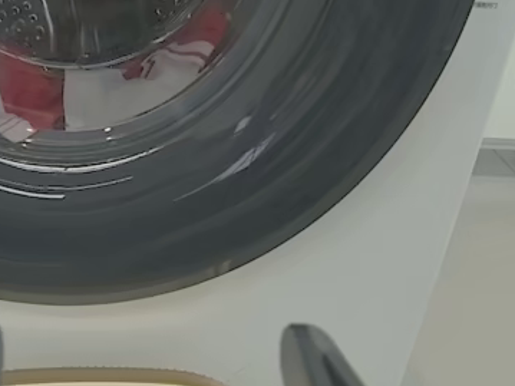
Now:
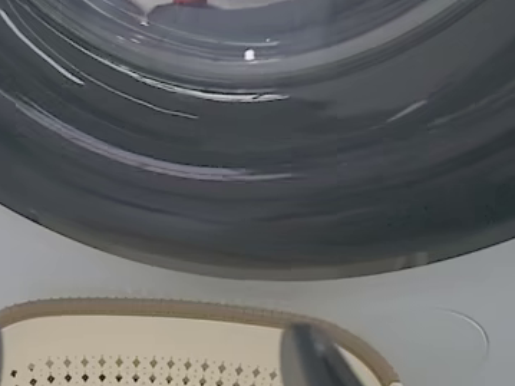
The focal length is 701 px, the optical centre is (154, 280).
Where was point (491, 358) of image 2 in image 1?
out of view
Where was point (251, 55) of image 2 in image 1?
[103, 157]
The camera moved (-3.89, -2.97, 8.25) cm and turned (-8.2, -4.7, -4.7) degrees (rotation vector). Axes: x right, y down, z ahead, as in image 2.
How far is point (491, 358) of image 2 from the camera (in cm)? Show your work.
Same point in image 1: out of view, so can't triangulate
Depth by eye ~ 51.6 cm
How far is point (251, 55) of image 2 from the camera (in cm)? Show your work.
Same point in image 1: (103, 157)
Lens distortion: small
With the camera's turn undone = (103, 157) rotated by (8.2, 4.7, 4.7) degrees = (175, 49)
Shift in x = 175 - 251 = -76 px
Pixels from centre = 175 - 154 = 21 px
Depth = (focal length * move right - pixels from centre * move ahead) / shift = (701 * (-3.89) - 21 * 8.25) / (-76) = (-2726.89 - 173.25) / (-76) = -2900.14 / (-76) = 38.2 cm
